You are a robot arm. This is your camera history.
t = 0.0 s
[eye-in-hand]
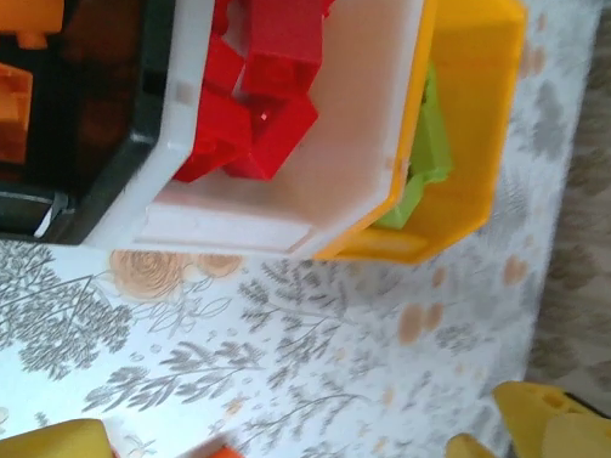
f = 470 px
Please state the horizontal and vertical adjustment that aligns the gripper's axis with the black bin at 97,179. left: 7.0cm; up: 3.2cm
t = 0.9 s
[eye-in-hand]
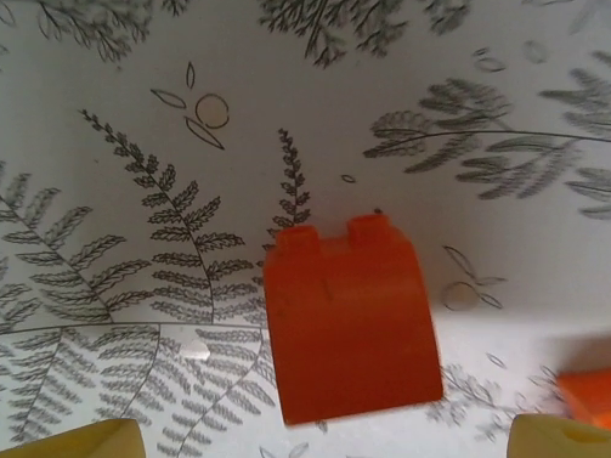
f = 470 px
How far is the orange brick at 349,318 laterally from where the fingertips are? right: 0.4cm
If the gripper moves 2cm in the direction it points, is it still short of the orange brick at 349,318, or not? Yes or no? no
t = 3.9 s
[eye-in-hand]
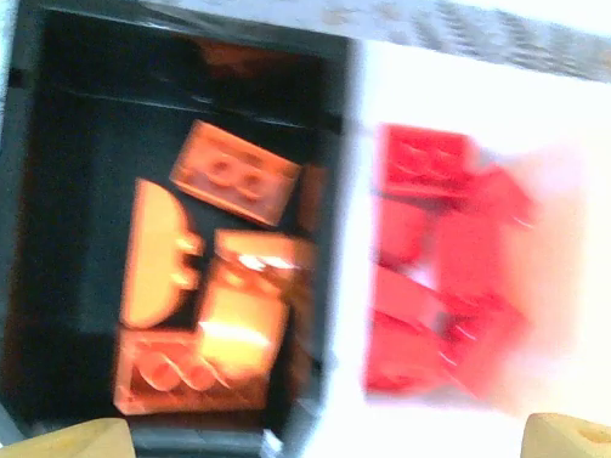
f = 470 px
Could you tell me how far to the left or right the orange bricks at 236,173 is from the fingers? left: 4.1cm
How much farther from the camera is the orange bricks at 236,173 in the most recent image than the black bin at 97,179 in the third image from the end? 7.7cm
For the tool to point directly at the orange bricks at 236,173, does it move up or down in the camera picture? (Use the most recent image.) up
